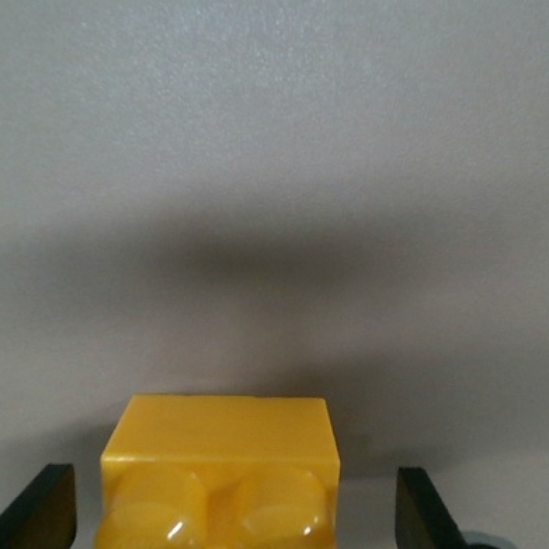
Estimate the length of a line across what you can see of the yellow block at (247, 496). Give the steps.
Physical span ~ 6.1 cm
Edge pixels: (104, 494), (335, 498)
Apparent span = sqrt((335 - 104)**2 + (498 - 494)**2) = 231 px
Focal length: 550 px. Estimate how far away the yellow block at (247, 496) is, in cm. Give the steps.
Distance from the camera = focal length * physical span / apparent span = 550 * 6.1 / 231 = 14.5 cm
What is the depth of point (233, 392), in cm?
17.6
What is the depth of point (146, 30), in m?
0.150
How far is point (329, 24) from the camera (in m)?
0.151
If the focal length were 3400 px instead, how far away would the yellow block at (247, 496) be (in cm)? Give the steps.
Distance from the camera = focal length * physical span / apparent span = 3400 * 6.1 / 231 = 89.8 cm
